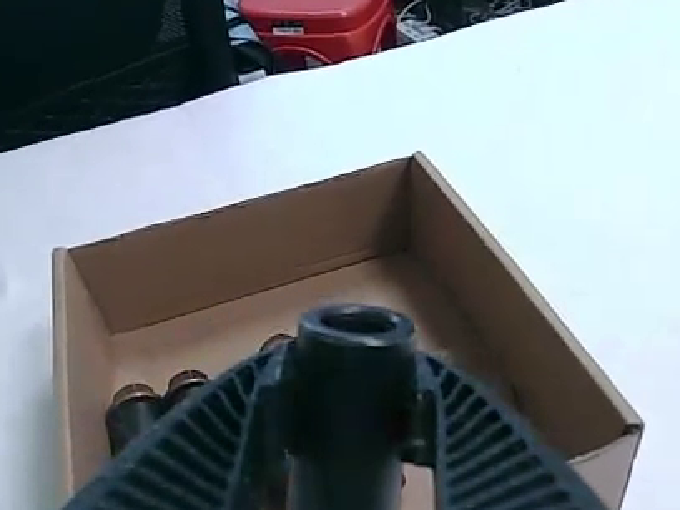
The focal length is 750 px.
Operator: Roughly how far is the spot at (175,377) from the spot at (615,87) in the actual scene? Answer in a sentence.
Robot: Between the spot at (175,377) and the spot at (615,87), the distance is 30.1 centimetres.
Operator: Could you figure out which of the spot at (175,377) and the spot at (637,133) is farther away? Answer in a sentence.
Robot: From the camera's viewpoint, the farther of the spot at (175,377) and the spot at (637,133) is the spot at (637,133).
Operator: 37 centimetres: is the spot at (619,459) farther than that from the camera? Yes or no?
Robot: no
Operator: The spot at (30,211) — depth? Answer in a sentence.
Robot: As far as I can tell, the spot at (30,211) is 39.6 centimetres from the camera.
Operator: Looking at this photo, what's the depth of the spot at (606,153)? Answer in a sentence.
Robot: The camera sees the spot at (606,153) at a depth of 37.8 centimetres.
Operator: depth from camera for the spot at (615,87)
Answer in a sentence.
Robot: The photo places the spot at (615,87) at a depth of 42.5 centimetres.
